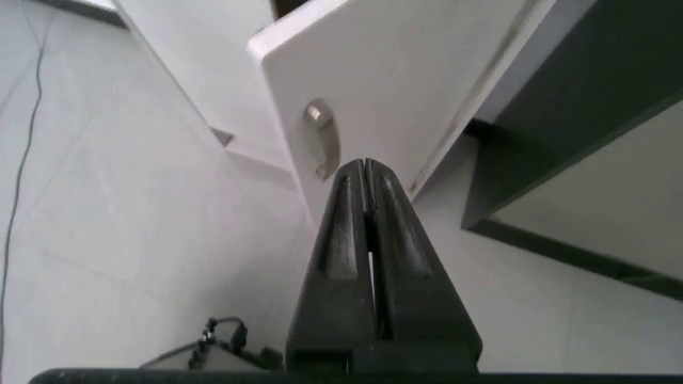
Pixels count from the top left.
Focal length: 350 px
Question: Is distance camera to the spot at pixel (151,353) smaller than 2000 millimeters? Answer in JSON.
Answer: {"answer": true}

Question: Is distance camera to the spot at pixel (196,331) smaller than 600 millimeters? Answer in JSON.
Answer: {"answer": false}

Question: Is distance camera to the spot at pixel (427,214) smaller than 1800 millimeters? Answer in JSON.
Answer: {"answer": true}

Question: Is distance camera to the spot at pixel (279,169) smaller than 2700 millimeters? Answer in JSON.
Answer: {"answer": true}

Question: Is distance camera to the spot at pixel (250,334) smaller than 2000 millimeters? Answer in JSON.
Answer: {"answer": true}

